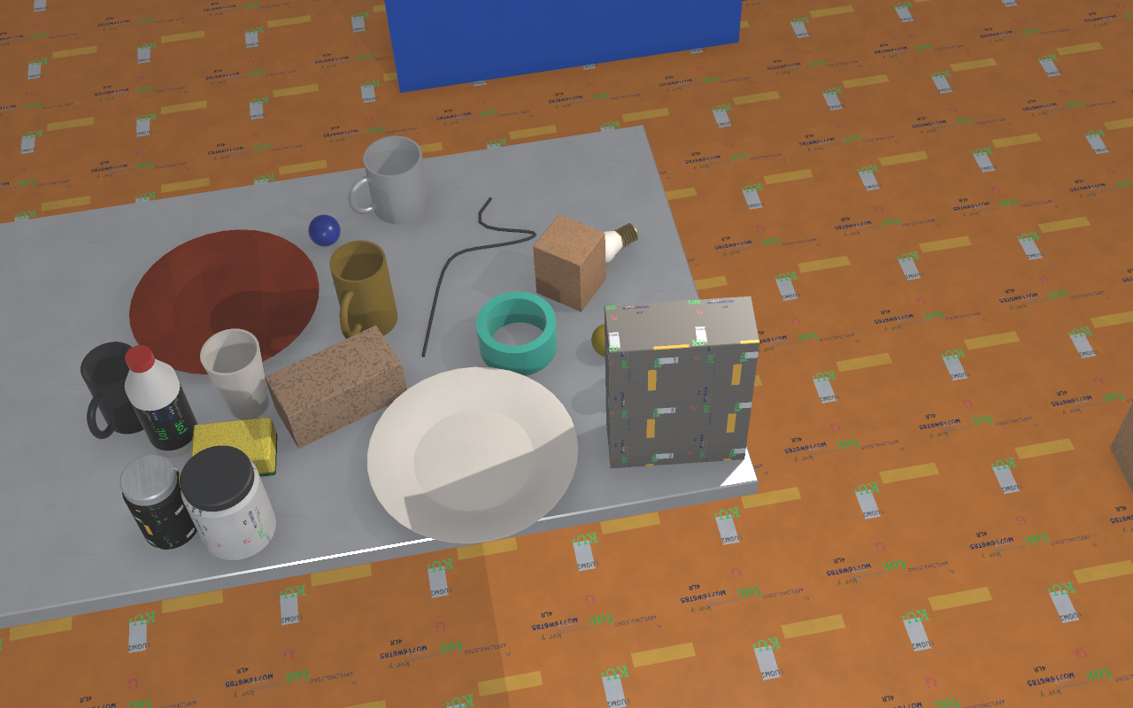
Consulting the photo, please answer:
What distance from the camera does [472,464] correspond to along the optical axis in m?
1.613

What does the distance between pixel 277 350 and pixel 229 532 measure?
298 millimetres

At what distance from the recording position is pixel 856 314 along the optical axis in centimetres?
291.0

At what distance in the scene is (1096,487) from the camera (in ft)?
8.619

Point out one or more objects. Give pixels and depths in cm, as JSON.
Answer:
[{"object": "bottle", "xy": [159, 403], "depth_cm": 155.5}, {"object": "mug", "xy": [366, 294], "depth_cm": 167.1}]

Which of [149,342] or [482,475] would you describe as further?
[149,342]

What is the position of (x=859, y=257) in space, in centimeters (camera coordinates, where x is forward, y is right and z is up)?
(301.0, 65.0, 21.6)

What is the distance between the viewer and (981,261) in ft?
9.811

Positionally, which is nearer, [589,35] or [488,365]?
[488,365]

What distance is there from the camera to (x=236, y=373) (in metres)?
1.580

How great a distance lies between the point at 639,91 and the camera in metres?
3.369

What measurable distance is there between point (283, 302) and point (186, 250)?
16.7 centimetres

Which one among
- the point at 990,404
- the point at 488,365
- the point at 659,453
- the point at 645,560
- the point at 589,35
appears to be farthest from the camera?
the point at 589,35

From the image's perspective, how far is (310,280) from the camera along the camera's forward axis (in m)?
1.787

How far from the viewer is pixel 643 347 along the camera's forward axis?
1432 mm

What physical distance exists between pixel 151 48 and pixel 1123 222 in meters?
2.440

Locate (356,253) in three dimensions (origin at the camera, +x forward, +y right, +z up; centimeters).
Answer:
(170.8, -26.5, 12.7)

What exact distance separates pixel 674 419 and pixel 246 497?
1.583 ft
